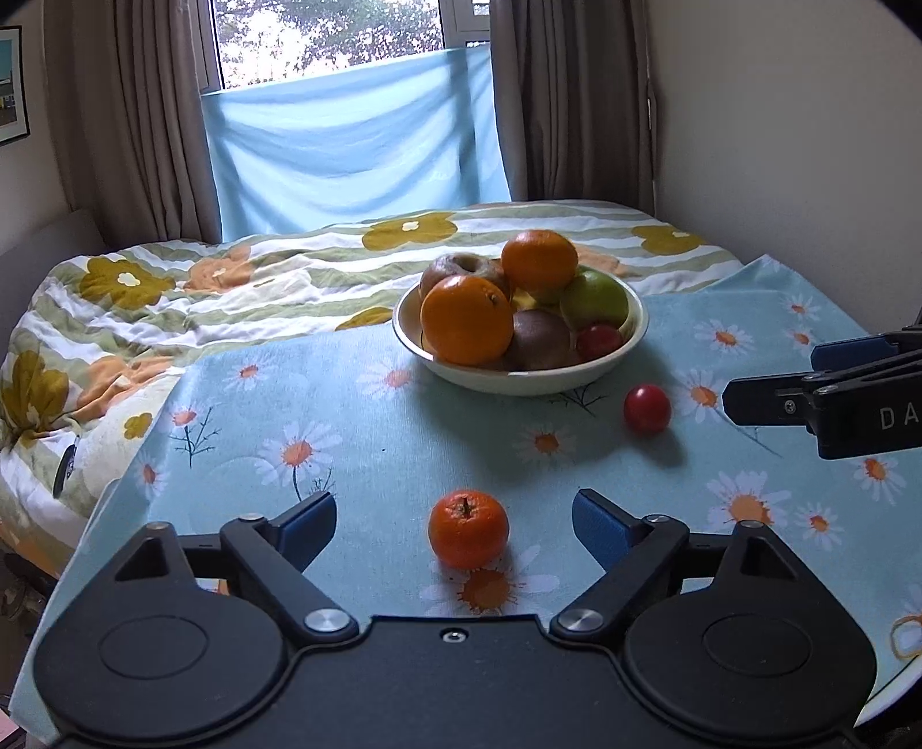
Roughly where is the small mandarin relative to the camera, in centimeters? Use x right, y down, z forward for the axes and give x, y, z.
(0.6, 5.7, 18.3)
